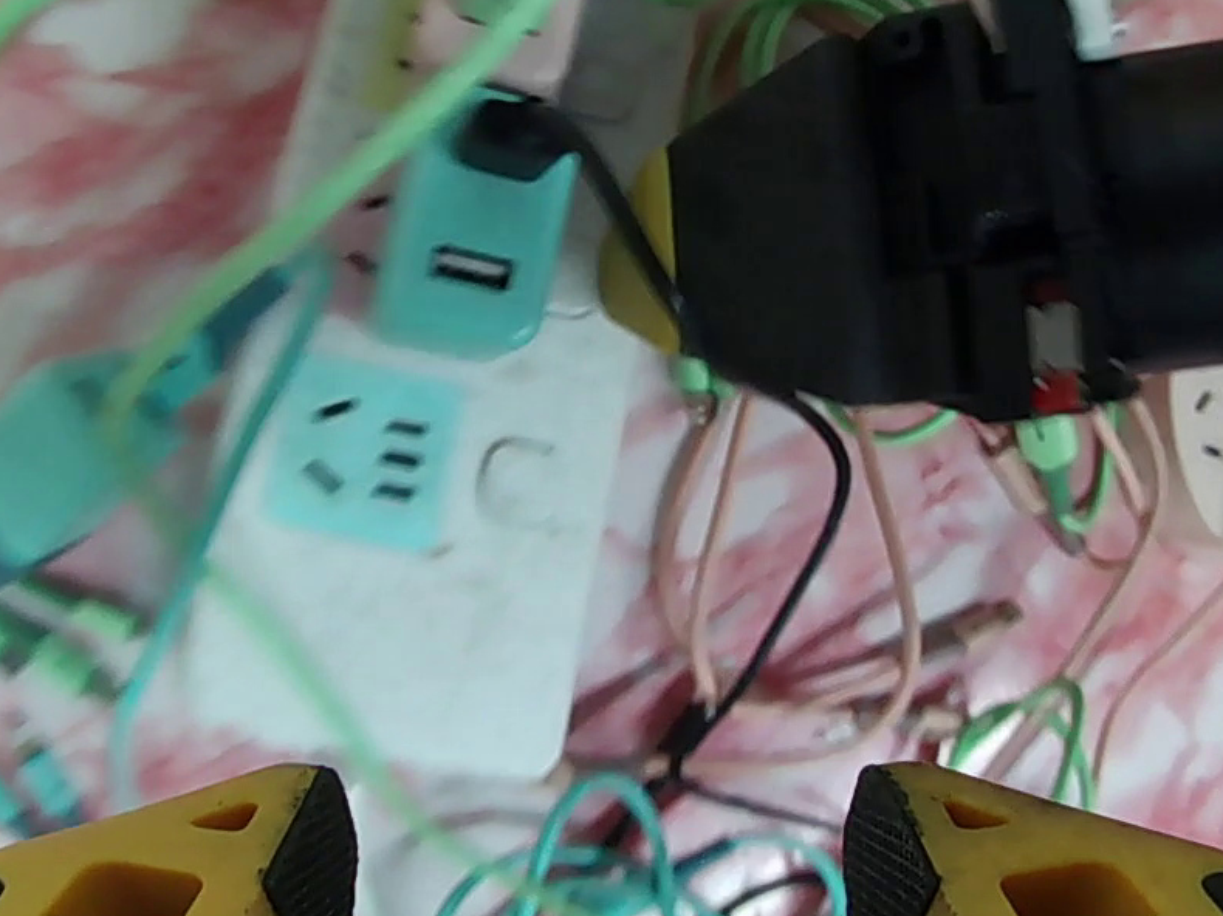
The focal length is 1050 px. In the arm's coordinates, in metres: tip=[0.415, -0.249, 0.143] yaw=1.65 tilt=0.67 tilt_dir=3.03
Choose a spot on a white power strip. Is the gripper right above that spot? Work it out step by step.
White power strip: at (448, 644)
Spot straight below the gripper: (458, 635)
Error right in the picture ≈ -0.002 m
Error up in the picture ≈ -0.002 m
Picture right, in the arm's axes = (cos(yaw), sin(yaw)) = (cos(1.65), sin(1.65)) = (-0.079, 0.997)
Picture up, in the arm's axes = (-sin(yaw), cos(yaw)) = (-0.997, -0.079)
Move = error right × picture right + error up × picture up = -0.002 × (-0.079, 0.997) + (-0.002) × (-0.997, -0.079) = (0.002, -0.002) m
Goal = tip + move = (0.415, -0.249) + (0.002, -0.002) = (0.417, -0.251) m
Length of the move = √(0.002² + (-0.002)²) = 0.003 m
Lined up (within 0.02 m)? 0.003 < 0.02, so yes
